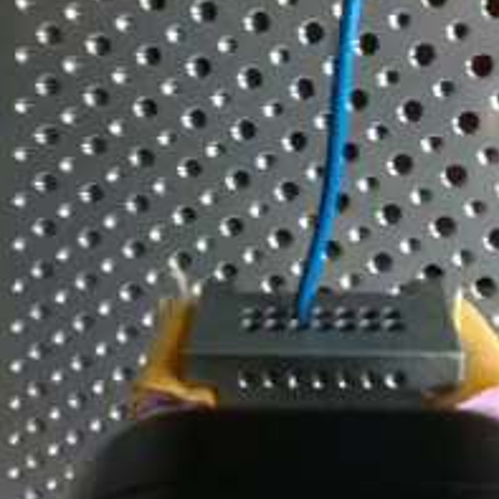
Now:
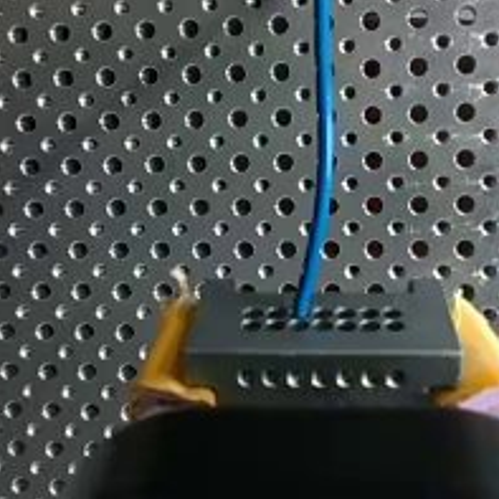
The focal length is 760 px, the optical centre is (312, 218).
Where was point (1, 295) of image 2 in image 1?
[99, 50]
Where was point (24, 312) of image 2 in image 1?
[124, 78]
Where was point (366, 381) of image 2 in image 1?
moved
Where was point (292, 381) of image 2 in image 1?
moved
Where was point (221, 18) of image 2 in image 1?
out of view
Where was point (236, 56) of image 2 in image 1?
out of view
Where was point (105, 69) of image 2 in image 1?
out of view
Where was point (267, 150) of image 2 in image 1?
out of view
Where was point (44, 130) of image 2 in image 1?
out of view
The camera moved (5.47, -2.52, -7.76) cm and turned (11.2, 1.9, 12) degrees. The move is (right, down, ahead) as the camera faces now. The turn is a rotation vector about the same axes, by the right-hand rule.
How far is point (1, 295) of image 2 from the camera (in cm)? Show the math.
In image 1: (99, 50)
Lens distortion: small
Corrected for the turn = (99, 50) rotated by (-11.2, -1.9, -12) degrees = (61, 249)
Shift in x = 61 - 1 = 60 px
Pixels from centre = 61 - 312 = -251 px
Depth = (focal length * move right - pixels from centre * move ahead) / shift = (760 * 5.47 - (-251) * (-7.76)) / 60 = (4157.2 - 1947.76) / 60 = 2209.44 / 60 = 36.8 cm
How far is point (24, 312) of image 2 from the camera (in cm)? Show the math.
In image 1: (124, 78)
Lens distortion: small
Corrected for the turn = (124, 78) rotated by (-11.2, -1.9, -12) degrees = (90, 271)
Shift in x = 90 - 24 = 66 px
Pixels from centre = 90 - 312 = -222 px
Depth = (focal length * move right - pixels from centre * move ahead) / shift = (760 * 5.47 - (-222) * (-7.76)) / 66 = (4157.2 - 1722.72) / 66 = 2434.48 / 66 = 36.9 cm
